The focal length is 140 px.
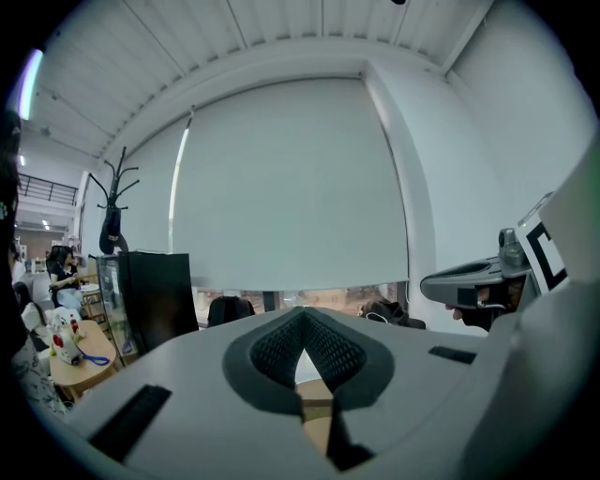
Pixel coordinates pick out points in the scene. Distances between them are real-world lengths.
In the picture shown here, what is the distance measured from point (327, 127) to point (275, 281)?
1.128 m

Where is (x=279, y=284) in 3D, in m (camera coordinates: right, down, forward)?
(-0.134, 0.281, 0.810)

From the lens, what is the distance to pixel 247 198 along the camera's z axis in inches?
33.99

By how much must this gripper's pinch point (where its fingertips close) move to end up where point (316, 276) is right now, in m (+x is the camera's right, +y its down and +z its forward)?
(0.073, 0.172, 0.690)

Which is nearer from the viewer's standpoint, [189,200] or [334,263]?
[334,263]

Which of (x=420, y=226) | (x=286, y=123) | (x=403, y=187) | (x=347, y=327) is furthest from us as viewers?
(x=286, y=123)

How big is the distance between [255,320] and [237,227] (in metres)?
0.867

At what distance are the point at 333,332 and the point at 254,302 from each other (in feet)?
3.151

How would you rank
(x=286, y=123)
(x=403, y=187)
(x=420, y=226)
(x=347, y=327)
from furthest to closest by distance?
(x=286, y=123) → (x=403, y=187) → (x=420, y=226) → (x=347, y=327)

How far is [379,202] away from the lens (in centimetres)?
81.1

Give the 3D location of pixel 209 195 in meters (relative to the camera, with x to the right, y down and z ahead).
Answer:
(-0.666, -0.301, 0.887)

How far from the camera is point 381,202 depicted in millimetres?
810

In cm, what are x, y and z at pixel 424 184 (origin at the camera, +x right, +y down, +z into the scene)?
(69.6, -30.5, 63.2)

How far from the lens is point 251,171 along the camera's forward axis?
2.875ft

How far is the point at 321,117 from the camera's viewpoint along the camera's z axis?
880 mm

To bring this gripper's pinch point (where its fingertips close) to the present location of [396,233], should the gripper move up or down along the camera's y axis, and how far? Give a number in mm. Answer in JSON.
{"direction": "up", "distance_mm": 75}

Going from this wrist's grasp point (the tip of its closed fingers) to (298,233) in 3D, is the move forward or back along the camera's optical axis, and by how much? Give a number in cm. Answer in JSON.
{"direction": "forward", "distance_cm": 71.5}

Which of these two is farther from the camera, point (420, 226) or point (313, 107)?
point (313, 107)

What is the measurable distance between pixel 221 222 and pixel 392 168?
1219 mm

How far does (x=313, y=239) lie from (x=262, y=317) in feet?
2.413

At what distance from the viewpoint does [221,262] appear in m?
0.844

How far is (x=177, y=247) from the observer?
879mm

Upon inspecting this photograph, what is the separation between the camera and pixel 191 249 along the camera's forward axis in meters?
0.868

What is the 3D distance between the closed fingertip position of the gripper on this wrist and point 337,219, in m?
0.751

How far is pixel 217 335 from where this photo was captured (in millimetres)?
62

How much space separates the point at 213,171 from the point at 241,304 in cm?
96.7

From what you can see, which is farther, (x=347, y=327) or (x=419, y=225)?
(x=419, y=225)
